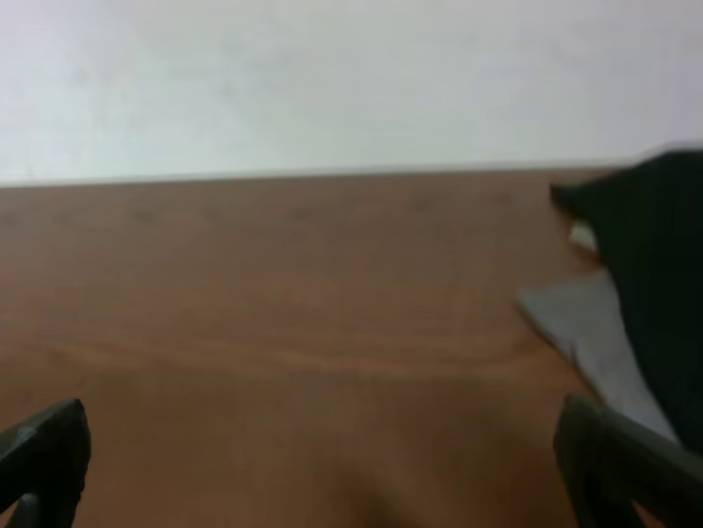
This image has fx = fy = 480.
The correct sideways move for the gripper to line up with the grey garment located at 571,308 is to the right.
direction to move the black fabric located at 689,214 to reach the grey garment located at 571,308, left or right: left
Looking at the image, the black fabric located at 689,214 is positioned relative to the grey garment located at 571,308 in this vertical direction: up.
